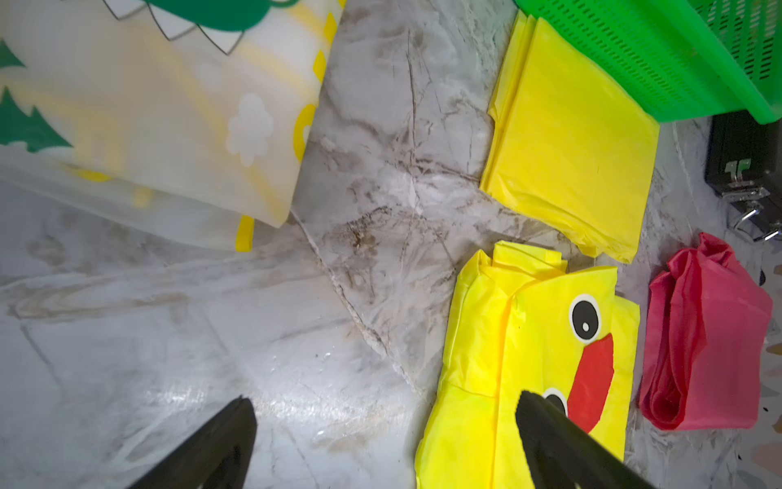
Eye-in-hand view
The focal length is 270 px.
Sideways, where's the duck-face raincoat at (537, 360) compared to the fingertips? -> Right by 0.136 metres
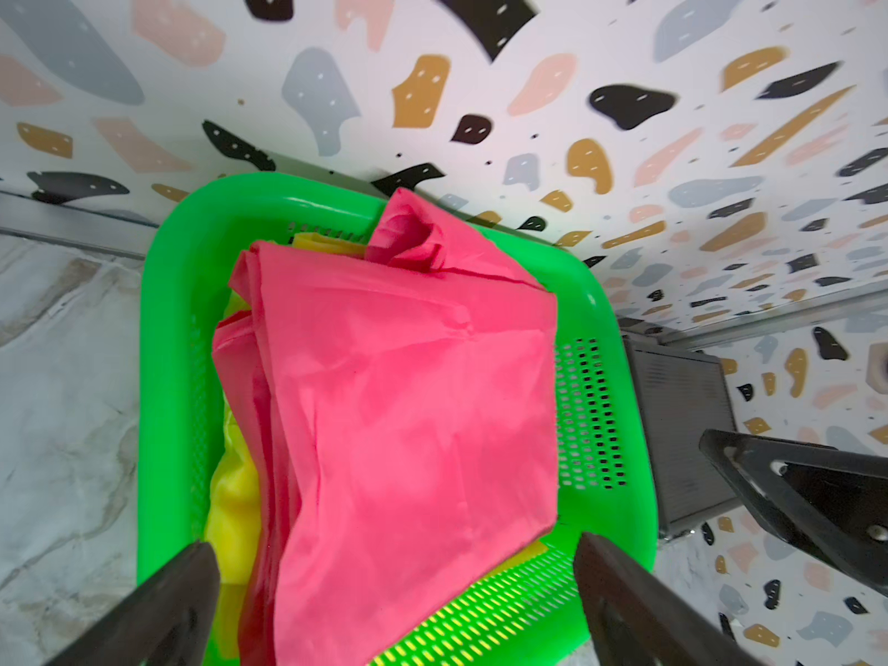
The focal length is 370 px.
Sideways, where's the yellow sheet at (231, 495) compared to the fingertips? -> Left by 0.085 metres
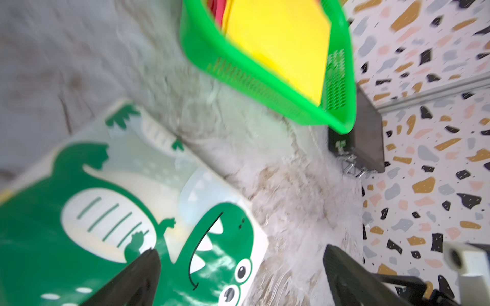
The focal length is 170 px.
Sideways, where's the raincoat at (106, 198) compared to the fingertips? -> Left by 0.107 metres
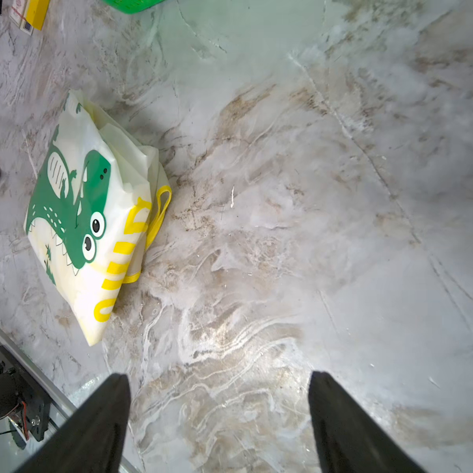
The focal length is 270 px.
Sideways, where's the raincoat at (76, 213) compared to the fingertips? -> Left by 0.151 metres
